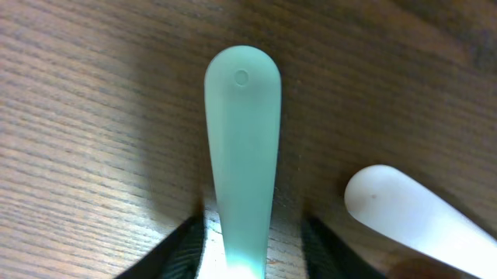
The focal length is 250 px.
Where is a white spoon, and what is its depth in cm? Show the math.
Location: (390, 202)
Edge pixels: (411, 248), (440, 199)
Size in the image = sqrt((440 - 411)^2 + (248 - 199)^2) = 57 px
Real size ≈ 2.1 cm
Distance from the camera = focal length * real size / size in the image = 250 * 2.1 / 57 = 9.2 cm
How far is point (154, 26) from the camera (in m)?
0.073
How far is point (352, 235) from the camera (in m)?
0.097
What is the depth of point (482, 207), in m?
0.093
